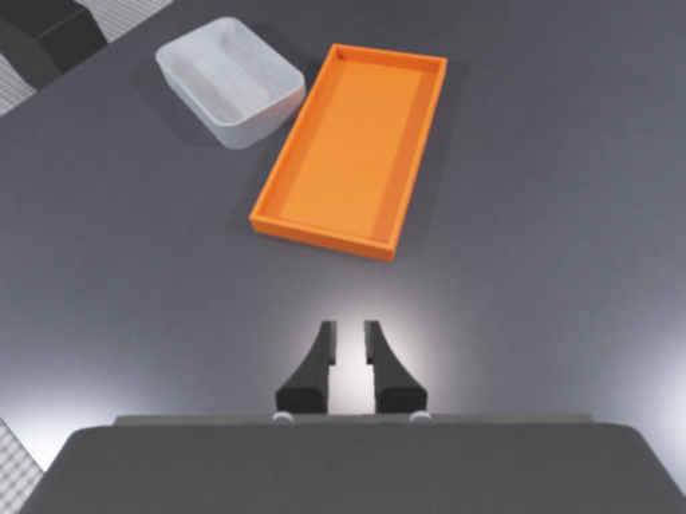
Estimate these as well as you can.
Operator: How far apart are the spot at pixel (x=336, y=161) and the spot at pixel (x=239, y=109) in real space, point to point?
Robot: 6 in
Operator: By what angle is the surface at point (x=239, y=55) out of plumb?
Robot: 90°
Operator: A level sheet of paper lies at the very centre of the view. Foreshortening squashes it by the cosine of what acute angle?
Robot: 30°
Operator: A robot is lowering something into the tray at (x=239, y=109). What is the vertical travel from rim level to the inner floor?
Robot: 1 in
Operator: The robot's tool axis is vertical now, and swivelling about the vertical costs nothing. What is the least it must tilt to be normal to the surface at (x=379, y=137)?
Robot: 0°
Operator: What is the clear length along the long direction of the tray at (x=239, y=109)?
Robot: 6 in
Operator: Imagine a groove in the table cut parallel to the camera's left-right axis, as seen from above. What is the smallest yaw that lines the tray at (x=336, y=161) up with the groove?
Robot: 73°
